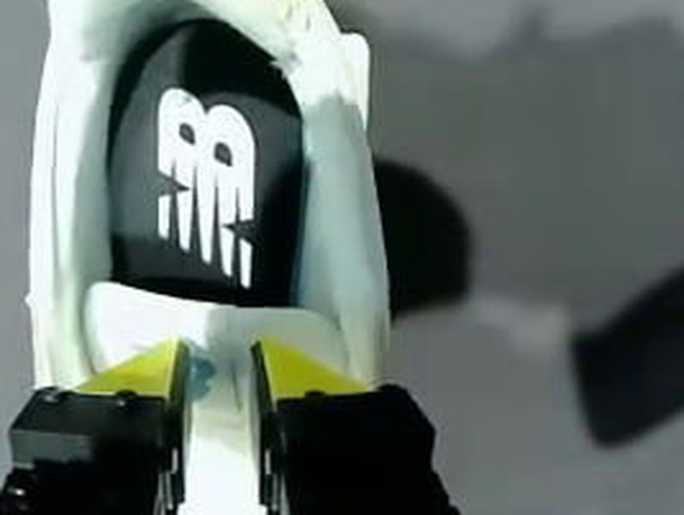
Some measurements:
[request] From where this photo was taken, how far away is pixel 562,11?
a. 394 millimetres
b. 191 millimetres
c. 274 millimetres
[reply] b. 191 millimetres
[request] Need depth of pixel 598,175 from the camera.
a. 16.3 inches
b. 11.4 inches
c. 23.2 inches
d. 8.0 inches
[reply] d. 8.0 inches
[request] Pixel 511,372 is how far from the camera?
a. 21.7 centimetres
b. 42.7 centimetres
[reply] a. 21.7 centimetres
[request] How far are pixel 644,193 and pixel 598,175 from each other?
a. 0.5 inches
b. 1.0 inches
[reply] b. 1.0 inches
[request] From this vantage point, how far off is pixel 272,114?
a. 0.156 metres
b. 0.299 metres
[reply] a. 0.156 metres
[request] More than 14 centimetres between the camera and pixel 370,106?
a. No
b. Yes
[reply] b. Yes
